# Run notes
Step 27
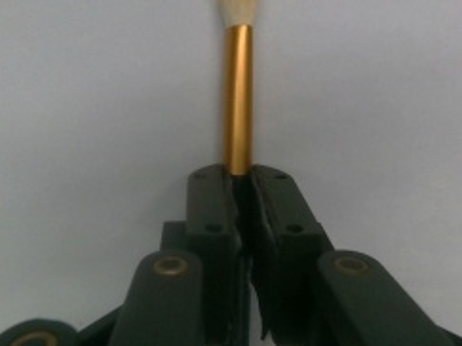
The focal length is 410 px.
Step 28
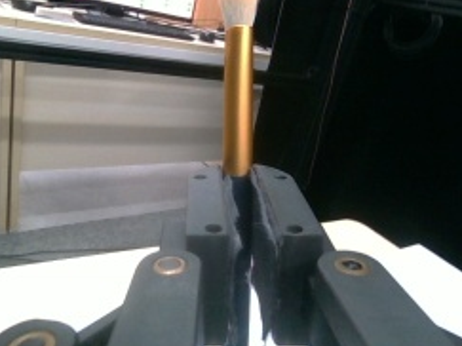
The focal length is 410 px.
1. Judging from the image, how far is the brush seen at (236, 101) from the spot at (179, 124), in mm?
About 1576 millimetres.
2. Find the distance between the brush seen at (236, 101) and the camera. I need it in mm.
Looks like 109 millimetres.
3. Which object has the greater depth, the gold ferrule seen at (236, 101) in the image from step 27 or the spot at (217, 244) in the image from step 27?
That's the gold ferrule seen at (236, 101) in the image from step 27.
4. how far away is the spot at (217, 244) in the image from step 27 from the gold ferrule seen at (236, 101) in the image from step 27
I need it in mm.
Straight line: 43 millimetres.
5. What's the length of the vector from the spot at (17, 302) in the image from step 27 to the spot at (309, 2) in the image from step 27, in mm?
~108 millimetres
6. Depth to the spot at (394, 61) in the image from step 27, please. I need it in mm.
110 millimetres.
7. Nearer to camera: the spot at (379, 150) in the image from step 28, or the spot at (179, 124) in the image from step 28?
The nearer one is the spot at (379, 150) in the image from step 28.
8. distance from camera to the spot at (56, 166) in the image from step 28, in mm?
Roughly 1422 millimetres from the viewpoint.
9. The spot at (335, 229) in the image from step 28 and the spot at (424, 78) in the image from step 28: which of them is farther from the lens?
It's the spot at (424, 78) in the image from step 28.
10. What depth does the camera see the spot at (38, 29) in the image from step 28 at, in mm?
Looks like 1163 millimetres.
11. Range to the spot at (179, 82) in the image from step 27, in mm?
I'd say 103 millimetres.
